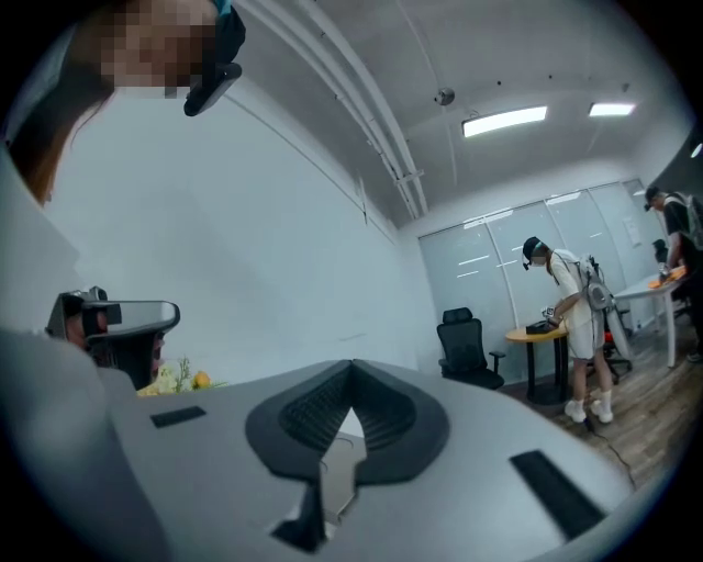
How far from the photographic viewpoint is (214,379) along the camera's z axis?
12.14 inches

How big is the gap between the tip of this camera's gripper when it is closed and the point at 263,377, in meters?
0.473

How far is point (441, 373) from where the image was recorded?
187.2cm

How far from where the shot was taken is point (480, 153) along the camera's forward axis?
1.787 metres

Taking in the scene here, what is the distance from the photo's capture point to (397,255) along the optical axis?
7.027ft

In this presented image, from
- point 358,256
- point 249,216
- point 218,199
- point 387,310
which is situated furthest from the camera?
point 387,310

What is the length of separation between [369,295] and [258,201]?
0.875 metres

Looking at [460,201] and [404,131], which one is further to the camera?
[460,201]

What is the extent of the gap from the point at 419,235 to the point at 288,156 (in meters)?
2.160

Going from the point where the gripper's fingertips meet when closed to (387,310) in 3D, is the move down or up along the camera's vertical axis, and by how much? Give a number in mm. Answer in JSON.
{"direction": "down", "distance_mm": 208}

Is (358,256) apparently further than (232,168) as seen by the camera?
Yes

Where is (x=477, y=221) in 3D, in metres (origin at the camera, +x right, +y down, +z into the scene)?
(1.810, -0.837, 1.984)

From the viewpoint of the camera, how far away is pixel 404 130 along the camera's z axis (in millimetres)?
1722

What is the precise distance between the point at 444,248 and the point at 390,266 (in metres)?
1.072

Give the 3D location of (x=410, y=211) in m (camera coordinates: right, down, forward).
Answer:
(0.882, -1.022, 2.314)

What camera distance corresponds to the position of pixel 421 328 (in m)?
2.140

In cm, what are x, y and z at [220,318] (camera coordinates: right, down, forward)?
(-35.2, 10.7, 37.2)

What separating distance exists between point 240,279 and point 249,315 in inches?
4.48

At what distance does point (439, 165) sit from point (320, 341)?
3134 millimetres

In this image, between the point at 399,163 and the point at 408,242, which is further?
the point at 408,242

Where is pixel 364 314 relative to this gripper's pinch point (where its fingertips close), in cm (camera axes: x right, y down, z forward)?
(8.7, 17.0, 92.5)

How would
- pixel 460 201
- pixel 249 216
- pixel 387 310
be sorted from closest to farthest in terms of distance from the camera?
pixel 249 216 → pixel 387 310 → pixel 460 201

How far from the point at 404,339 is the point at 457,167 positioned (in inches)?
109.91

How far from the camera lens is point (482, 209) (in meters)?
1.939

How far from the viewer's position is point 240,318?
1.376 ft

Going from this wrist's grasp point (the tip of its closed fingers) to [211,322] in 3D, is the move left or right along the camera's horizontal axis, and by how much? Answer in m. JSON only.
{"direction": "left", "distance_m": 0.357}

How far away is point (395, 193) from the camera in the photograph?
271.4 cm
